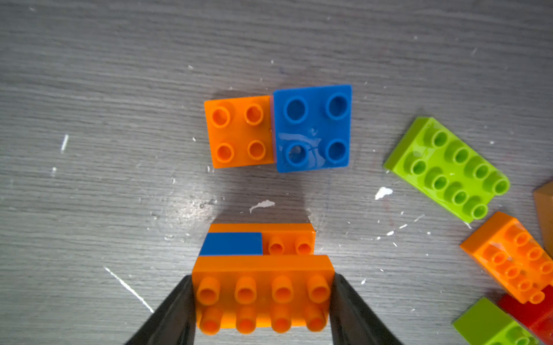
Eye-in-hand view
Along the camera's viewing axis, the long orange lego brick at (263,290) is 0.084 meters out.
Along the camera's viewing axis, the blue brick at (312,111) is 0.073 meters out.
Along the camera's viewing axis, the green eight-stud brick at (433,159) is 0.102 meters out.
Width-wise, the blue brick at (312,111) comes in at 0.030 meters.
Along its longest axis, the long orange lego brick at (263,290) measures 0.056 meters.
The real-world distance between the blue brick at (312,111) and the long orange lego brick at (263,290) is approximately 0.072 meters.
